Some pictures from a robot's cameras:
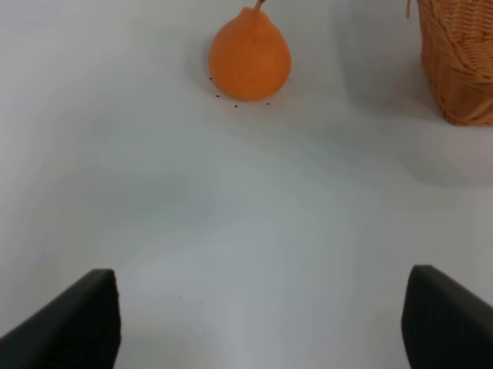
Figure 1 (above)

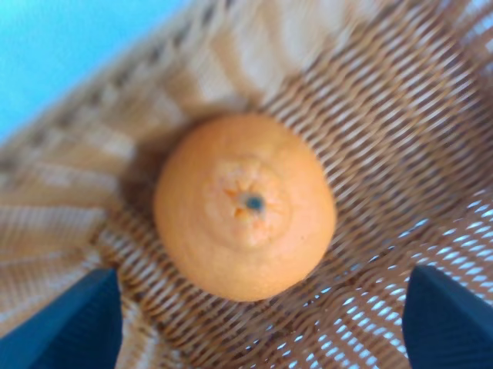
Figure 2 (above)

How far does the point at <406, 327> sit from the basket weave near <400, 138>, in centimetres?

about 15.2 cm

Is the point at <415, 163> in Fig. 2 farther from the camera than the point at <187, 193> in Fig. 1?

no

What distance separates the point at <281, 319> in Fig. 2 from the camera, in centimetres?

about 26.7 cm

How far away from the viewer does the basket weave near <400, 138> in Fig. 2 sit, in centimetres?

about 25.4 cm

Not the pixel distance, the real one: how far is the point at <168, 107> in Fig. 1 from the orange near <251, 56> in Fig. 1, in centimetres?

about 10.1 cm

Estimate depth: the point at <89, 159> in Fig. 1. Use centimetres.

about 44.2 cm

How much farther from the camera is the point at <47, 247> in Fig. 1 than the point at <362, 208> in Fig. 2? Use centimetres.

13.5 cm

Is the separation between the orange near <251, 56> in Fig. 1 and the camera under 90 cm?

yes

